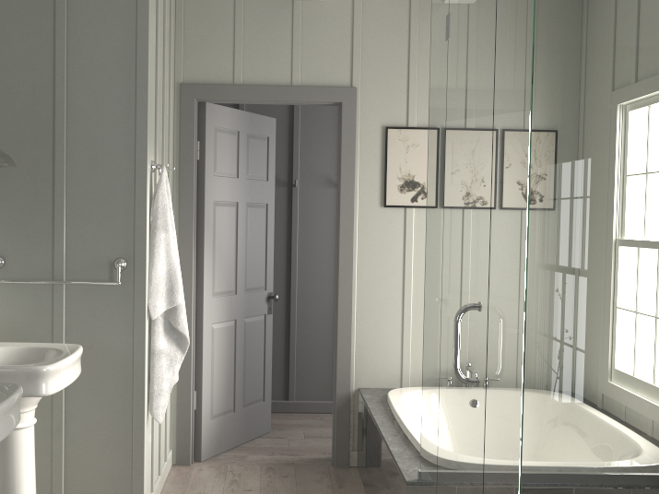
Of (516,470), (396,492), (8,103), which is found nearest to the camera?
(516,470)

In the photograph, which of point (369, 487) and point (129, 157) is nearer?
point (129, 157)

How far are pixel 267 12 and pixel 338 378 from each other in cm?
214

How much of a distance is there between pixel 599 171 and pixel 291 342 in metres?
4.34

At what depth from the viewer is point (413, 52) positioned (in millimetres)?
4694

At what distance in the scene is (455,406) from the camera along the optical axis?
2.51m

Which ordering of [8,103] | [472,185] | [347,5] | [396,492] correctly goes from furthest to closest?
[347,5] > [8,103] > [396,492] > [472,185]

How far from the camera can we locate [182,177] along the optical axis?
4.61 m

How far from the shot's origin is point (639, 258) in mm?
1869

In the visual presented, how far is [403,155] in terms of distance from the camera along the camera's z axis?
4706 millimetres

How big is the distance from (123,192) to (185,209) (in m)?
1.02

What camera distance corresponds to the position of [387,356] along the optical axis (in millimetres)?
4755

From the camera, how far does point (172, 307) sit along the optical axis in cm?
381

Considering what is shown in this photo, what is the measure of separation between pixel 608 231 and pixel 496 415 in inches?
21.4

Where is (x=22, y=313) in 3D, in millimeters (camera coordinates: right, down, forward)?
(-1379, 300, 3594)

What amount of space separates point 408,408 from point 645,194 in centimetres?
268

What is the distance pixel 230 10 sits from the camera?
4.62 meters

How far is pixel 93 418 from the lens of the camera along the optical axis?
363 cm

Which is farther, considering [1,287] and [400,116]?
[400,116]

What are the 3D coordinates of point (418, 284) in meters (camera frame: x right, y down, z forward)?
(0.52, 0.22, 4.75)

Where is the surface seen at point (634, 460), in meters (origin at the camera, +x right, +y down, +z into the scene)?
(0.69, 0.48, 1.88)

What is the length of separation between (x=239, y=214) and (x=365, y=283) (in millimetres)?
919
